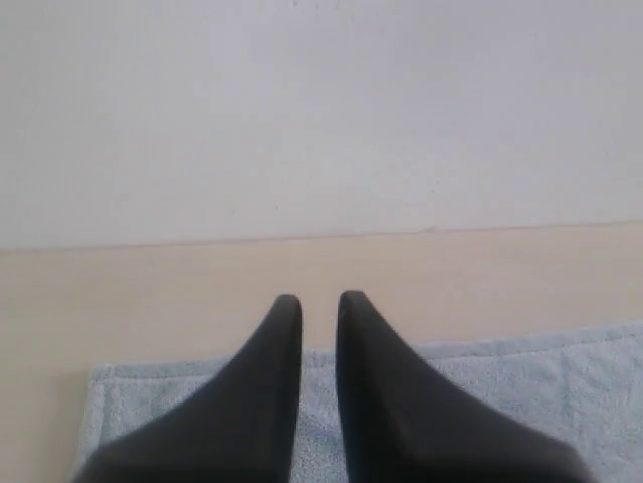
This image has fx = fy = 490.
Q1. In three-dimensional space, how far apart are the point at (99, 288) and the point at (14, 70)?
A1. 230 mm

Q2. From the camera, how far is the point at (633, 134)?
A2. 681 mm

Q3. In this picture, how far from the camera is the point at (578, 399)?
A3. 496 mm

